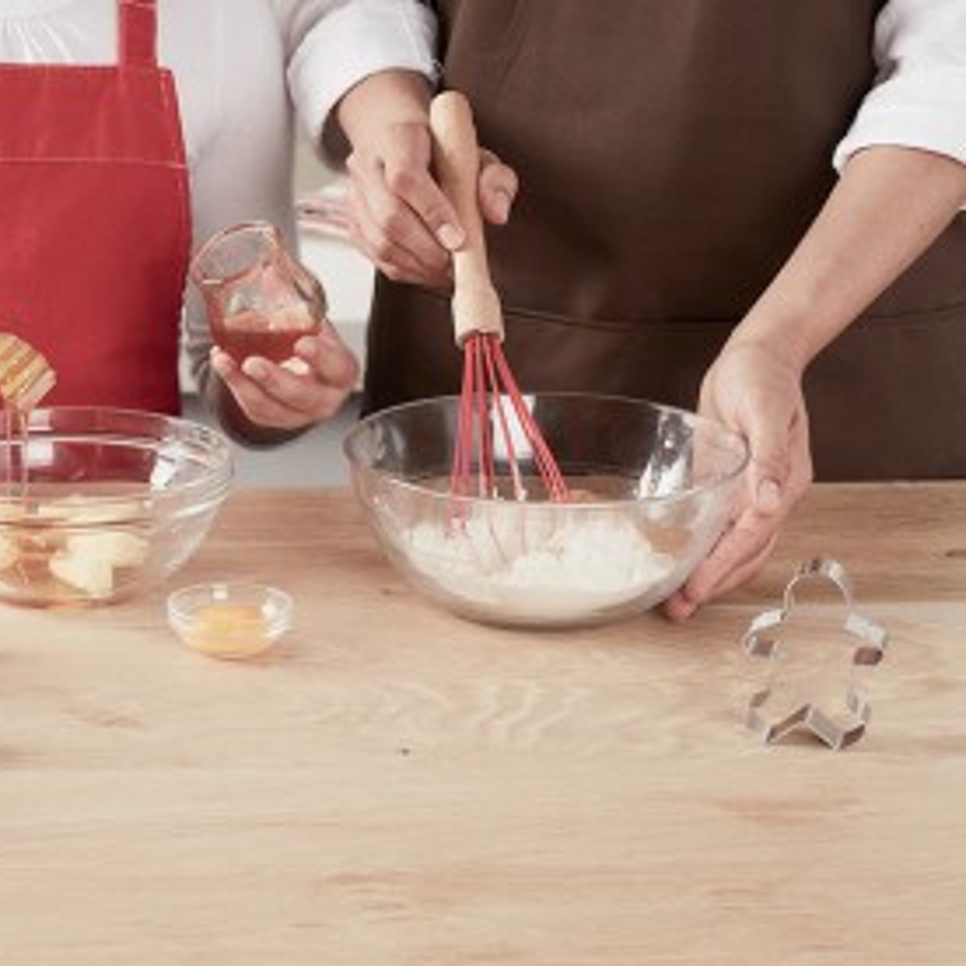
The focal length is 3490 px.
### Along the viewing direction, how far away is the red whisk at pixel (484, 334) in metres?
2.05m

### What's the biggest dimension of the large glass bowl with flour at pixel (540, 537) in metres?
0.21m

### Checking: how far is the large glass bowl with flour at pixel (540, 537) from my camera right now in metres?
1.96m

